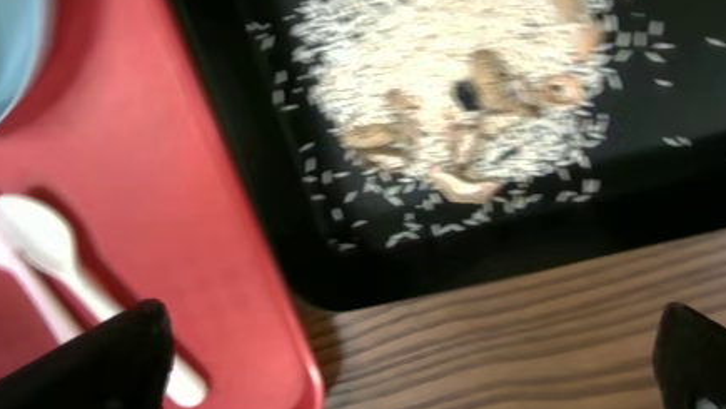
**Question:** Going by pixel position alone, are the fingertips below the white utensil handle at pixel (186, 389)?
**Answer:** no

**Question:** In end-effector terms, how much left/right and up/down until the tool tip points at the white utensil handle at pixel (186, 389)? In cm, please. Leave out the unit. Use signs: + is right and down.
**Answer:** [-13.1, 19.3]

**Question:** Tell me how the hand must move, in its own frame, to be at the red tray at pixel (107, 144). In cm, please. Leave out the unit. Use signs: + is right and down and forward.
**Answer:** [-16.3, 5.5, 18.4]

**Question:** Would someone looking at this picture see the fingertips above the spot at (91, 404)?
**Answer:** yes

